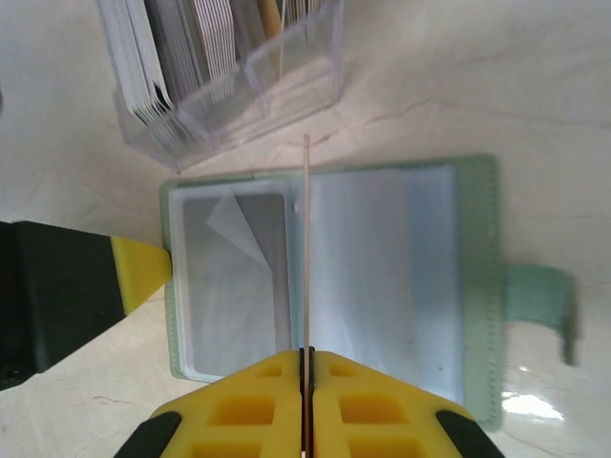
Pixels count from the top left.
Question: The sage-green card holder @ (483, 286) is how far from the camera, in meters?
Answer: Somewhere near 0.143 meters.

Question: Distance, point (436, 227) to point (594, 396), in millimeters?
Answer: Around 80 millimeters.

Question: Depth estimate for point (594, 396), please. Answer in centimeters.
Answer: I'd estimate 13.1 centimeters.

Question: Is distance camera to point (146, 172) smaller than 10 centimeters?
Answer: no

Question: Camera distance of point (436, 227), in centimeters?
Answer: Estimated at 14.8 centimeters.

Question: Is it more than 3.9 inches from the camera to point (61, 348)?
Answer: yes

